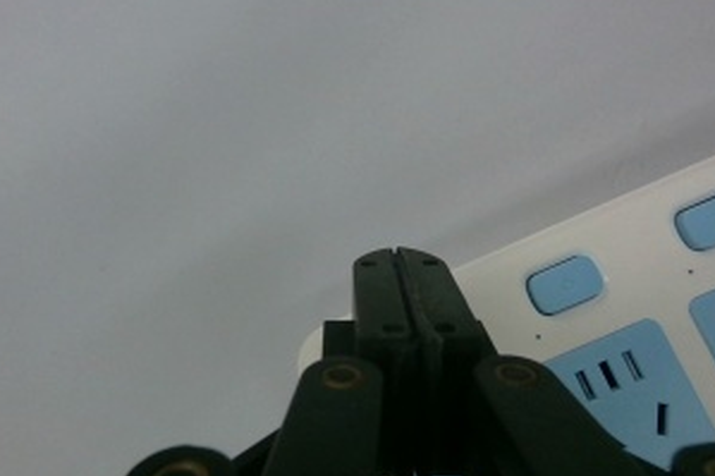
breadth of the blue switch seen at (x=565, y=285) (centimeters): 1.1
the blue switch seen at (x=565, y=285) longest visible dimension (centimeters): 1.8
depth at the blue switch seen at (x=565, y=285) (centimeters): 13.4
